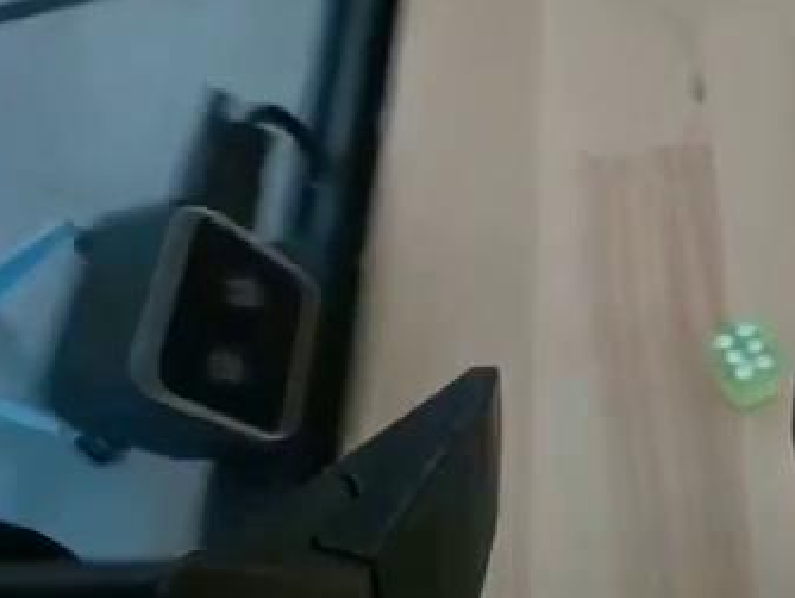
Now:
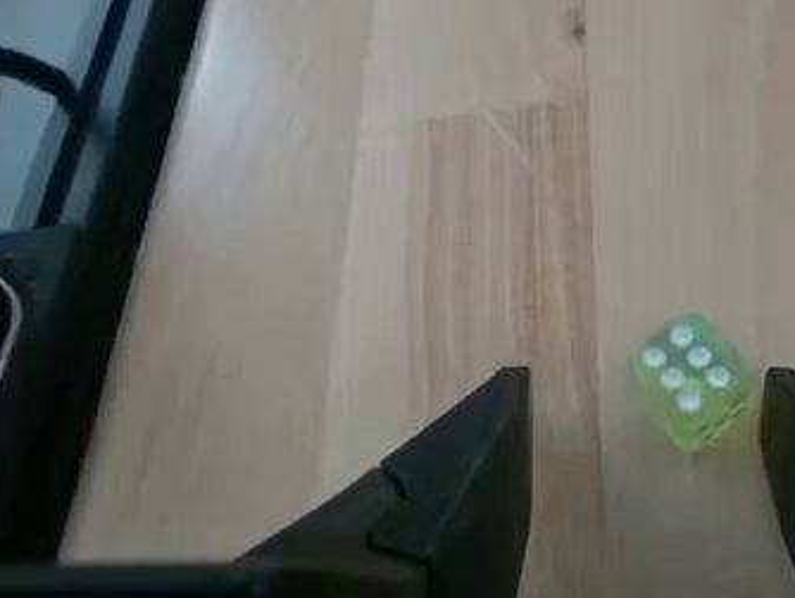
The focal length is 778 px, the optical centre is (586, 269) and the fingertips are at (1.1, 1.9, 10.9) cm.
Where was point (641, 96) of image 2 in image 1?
[754, 151]
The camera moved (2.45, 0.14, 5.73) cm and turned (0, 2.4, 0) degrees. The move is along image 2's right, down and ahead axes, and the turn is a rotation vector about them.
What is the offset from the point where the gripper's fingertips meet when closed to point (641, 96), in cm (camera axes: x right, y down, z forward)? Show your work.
Same point in image 1: (754, 151)
Lens distortion: small
With the camera's turn undone = (754, 151) rotated by (0, -2.4, 0) degrees = (720, 152)
Shift in x = 720 - 641 = 79 px
Pixels from centre = 720 - 586 = 134 px
Depth = (focal length * move right - pixels from centre * move ahead) / shift = (778 * 2.45 - 134 * 5.73) / 79 = (1906.1 - 767.82) / 79 = 1138.28 / 79 = 14.4 cm
Right of the camera = (x - centre x) * depth / focal length = (641 - 586) * 14.4 / 778 = 1.0 cm
Down from the camera = (y - centre y) * depth / focal length = (96 - 269) * 14.4 / 778 = -3.2 cm
From the fingertips = (right, down, depth) - fingertips = (1.0, -3.2, 14.4) - (1.1, 1.9, 10.9) = (-0.1, -5.1, 3.5) cm
Would closing now pinch that exact spot? no
